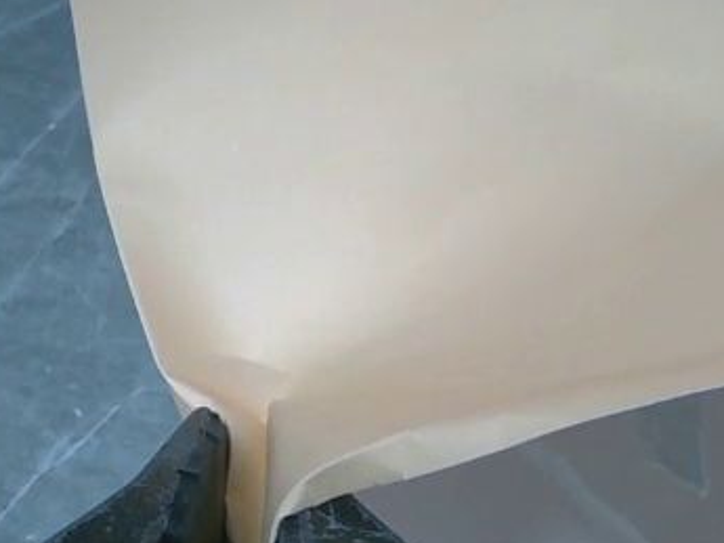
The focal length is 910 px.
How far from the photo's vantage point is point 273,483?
10.7cm

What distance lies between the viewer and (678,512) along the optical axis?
273 millimetres

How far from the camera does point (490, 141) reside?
0.215 metres

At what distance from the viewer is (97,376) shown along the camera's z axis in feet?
1.158

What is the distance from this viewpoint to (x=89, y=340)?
356mm

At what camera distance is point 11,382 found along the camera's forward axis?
0.359 m

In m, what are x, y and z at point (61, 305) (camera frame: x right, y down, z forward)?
(-0.122, 0.014, 0.360)

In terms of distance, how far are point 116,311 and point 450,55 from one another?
0.620 feet

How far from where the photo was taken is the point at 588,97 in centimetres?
21.9

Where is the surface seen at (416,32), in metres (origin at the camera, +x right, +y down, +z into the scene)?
(0.013, -0.059, 0.228)

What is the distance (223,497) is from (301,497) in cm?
1.7

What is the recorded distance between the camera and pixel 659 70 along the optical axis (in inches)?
8.71

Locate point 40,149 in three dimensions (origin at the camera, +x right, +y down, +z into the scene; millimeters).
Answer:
(-134, -51, 371)

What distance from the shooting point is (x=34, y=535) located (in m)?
0.348
